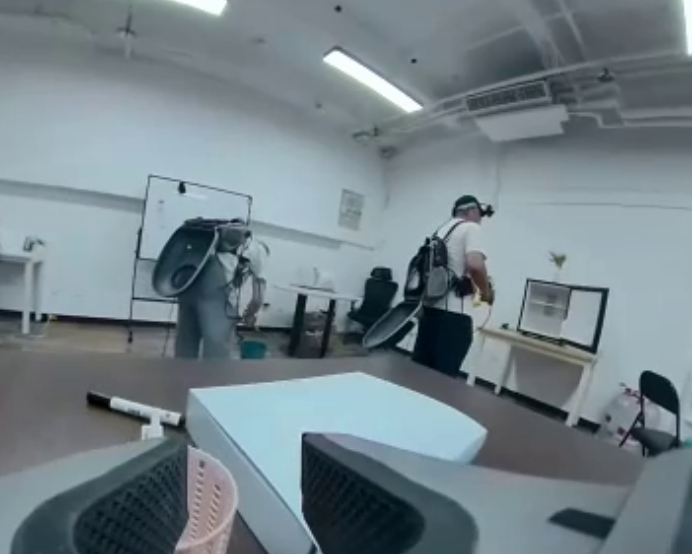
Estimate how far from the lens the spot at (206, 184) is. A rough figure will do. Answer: About 3.0 m from the camera.
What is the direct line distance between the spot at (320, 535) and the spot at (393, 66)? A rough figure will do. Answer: My estimate is 4.0 m.
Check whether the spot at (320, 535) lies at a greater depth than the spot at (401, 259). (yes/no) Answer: No.
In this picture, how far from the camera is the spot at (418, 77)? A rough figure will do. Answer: 3.3 m or so.
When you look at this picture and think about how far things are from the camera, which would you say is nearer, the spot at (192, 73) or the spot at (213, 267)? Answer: That's the spot at (213, 267).
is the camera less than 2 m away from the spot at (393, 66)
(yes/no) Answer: No.
